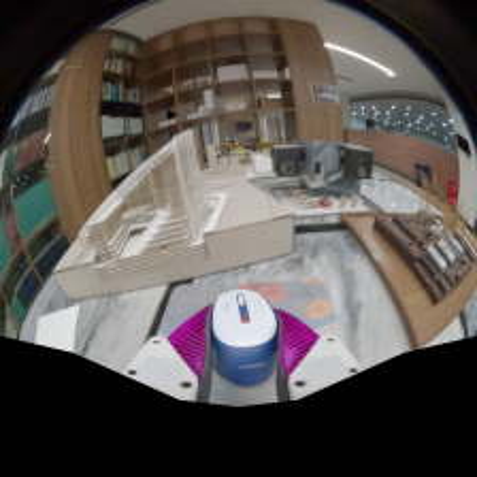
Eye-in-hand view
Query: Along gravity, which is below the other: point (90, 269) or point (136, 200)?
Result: point (90, 269)
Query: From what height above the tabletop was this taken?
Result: approx. 22.8 centimeters
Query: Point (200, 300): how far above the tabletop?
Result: approx. 0.0 centimeters
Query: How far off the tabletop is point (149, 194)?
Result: approx. 14.2 centimeters
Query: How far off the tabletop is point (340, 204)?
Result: approx. 2.5 centimeters
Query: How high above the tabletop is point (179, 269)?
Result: approx. 2.6 centimeters
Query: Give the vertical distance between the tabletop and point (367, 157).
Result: approx. 18.3 centimeters
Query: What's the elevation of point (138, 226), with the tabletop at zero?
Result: approx. 8.6 centimeters
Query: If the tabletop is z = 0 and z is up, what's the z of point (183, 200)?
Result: approx. 14.5 centimeters
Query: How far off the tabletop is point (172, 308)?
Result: approx. 0.0 centimeters
